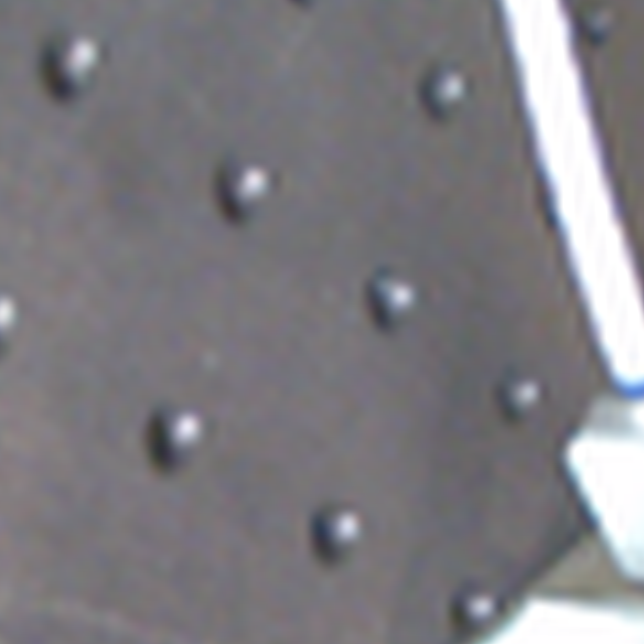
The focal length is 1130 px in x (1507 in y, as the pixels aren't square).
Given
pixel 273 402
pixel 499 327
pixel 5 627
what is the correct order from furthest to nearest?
1. pixel 499 327
2. pixel 273 402
3. pixel 5 627

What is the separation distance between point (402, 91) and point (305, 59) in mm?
15

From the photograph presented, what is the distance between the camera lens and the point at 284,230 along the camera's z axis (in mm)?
140

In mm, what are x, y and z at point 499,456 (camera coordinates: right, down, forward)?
(25, 14, 157)

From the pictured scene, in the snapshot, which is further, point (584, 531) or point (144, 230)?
point (584, 531)

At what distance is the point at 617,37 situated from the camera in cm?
17.6

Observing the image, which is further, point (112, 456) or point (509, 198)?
point (509, 198)

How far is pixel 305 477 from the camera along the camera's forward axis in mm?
139

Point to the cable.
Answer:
(542,80)

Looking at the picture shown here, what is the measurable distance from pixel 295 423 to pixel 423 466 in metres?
0.021

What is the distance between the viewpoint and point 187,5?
0.135 m

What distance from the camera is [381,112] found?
149mm

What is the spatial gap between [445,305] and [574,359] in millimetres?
26

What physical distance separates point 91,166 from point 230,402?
0.027 metres

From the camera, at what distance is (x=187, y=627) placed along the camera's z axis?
12.9cm

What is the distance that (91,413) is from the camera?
125 millimetres

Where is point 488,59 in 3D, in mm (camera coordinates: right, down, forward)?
(24, -29, 160)

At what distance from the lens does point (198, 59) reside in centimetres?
13.5
